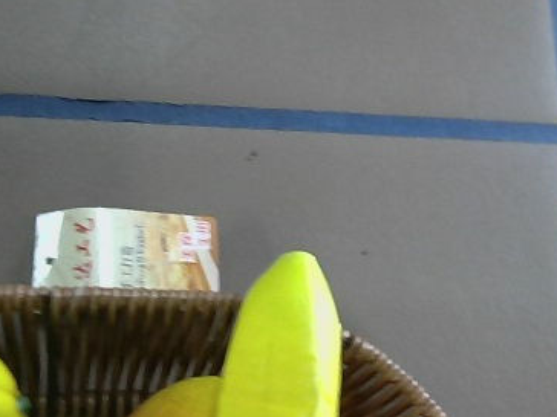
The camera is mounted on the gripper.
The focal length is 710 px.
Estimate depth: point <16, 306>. 224 mm
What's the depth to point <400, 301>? 308 mm
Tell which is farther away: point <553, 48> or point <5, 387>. Point <553, 48>
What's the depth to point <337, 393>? 203 mm
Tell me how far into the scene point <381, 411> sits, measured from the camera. 256 mm
